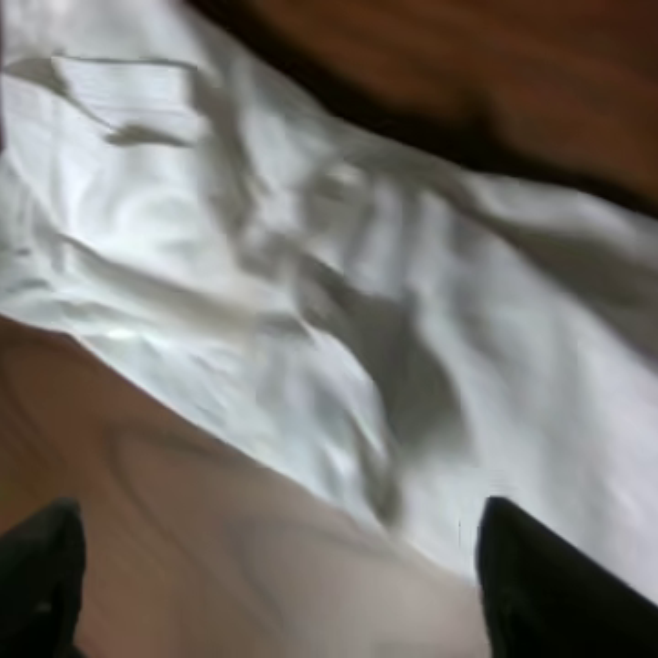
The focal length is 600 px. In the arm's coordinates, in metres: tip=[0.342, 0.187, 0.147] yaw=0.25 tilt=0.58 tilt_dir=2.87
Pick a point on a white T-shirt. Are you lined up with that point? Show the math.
White T-shirt: pixel (470, 348)
Going straight down, the gripper lands at: (465, 380)
Offset right in the picture ~ 0.001 m
Offset up in the picture ~ 0.012 m
Picture right, in the arm's axes = (cos(yaw), sin(yaw)) = (cos(0.25), sin(0.25)) = (0.969, 0.247)
Picture up, in the arm's axes = (-sin(yaw), cos(yaw)) = (-0.247, 0.969)
Move = offset right * picture right + offset up * picture up = 0.001 * (0.969, 0.247) + 0.012 * (-0.247, 0.969) = (-0.002, 0.012) m
New position = tip + move = (0.342, 0.187) + (-0.002, 0.012) = (0.340, 0.199) m
Distance to move = sqrt((-0.002)**2 + 0.012**2) = 0.012 m
Lined up (within 0.02 m)? 0.012 < 0.02, so yes
